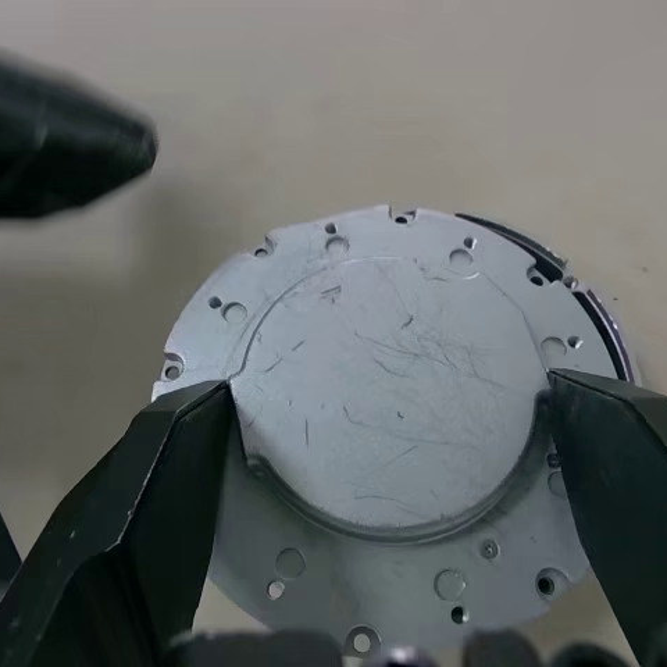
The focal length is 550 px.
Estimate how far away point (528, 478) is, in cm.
9.4
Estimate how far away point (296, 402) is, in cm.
9.7
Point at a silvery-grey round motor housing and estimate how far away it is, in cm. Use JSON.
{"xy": [395, 510], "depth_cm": 9.0}
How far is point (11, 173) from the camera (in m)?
0.12
